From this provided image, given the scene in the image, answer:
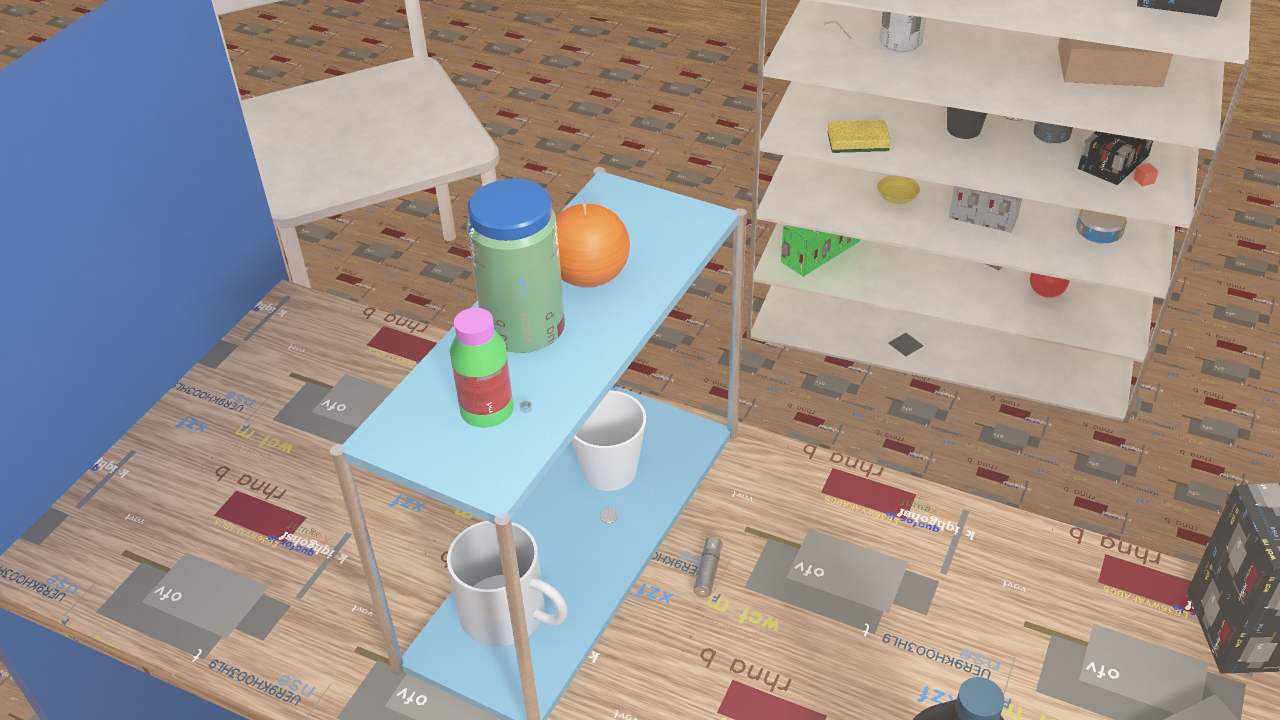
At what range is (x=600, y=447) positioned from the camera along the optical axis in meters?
1.327

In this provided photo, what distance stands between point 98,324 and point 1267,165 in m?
2.693

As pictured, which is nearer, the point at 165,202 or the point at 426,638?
the point at 426,638

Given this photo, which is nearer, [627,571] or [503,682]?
[503,682]

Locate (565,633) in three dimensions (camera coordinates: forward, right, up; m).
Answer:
(1.261, -0.073, -0.268)

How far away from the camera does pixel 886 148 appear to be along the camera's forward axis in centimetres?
231.5

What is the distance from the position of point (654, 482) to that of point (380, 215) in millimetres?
1782

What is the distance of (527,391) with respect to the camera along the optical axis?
1074 mm

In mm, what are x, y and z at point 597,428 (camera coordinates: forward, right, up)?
(1410, -47, -75)

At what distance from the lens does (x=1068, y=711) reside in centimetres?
119.7

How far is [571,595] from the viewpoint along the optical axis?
50.92 inches

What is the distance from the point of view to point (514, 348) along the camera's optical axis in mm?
1097

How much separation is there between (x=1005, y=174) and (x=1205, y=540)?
732mm

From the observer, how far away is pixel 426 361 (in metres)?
1.103

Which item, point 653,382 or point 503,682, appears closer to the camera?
point 503,682

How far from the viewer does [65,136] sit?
50.61 inches

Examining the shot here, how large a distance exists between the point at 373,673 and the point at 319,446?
1.047 feet
